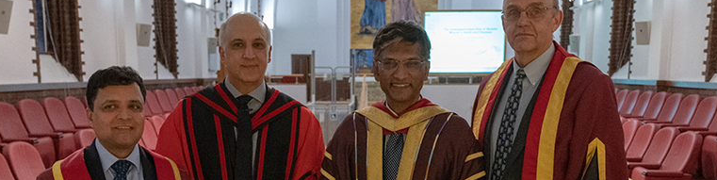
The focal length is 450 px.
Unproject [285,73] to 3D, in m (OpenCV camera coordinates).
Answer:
(-2.93, -0.67, 17.72)

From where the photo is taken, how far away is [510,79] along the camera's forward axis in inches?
71.9

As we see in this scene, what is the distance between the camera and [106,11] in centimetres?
771

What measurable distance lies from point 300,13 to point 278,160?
16310 mm

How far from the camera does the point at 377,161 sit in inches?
59.6

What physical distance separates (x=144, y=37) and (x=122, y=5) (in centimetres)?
103

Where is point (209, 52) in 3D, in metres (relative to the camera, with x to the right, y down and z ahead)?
(-4.14, -1.05, 12.38)

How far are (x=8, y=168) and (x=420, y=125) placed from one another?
127 inches

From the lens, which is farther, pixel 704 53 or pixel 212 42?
pixel 212 42

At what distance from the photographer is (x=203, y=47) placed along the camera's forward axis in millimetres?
11943

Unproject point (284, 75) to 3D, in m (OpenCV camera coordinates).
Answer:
(-2.41, -0.46, 14.38)

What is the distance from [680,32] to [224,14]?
11252mm

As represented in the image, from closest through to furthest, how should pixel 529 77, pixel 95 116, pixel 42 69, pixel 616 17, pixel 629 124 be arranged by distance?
pixel 95 116
pixel 529 77
pixel 629 124
pixel 42 69
pixel 616 17

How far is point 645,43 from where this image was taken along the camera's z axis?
855 centimetres

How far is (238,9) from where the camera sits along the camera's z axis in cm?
1469

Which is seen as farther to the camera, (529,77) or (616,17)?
(616,17)

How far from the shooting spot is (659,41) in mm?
8155

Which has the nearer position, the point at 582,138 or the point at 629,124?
the point at 582,138

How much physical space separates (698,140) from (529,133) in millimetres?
3996

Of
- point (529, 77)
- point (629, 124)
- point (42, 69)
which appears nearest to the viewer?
point (529, 77)

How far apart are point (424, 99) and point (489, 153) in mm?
330

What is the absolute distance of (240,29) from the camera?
163 cm

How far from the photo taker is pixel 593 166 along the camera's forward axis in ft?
4.81
